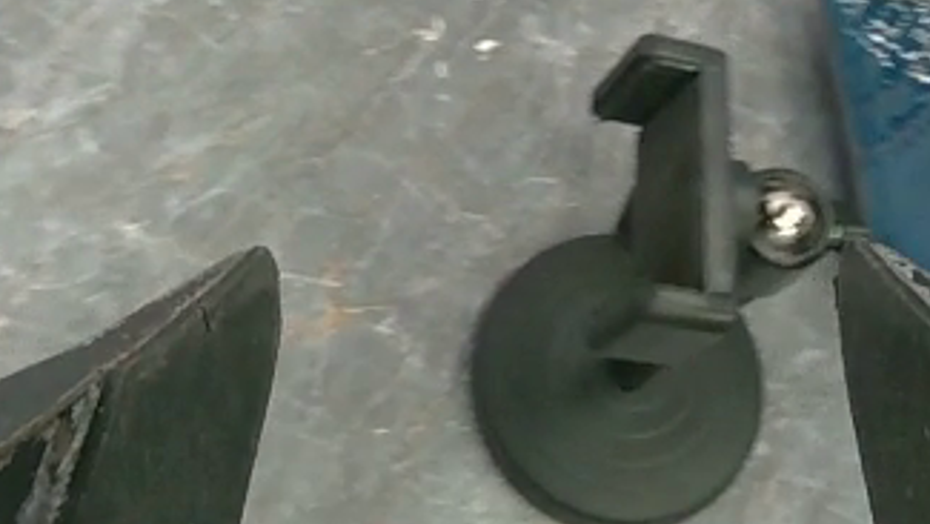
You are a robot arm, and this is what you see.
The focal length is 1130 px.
1. Fingertips: closer than 0.4 m to the phone stand at (613,471)? Write 1 for yes and 0 for no.
1
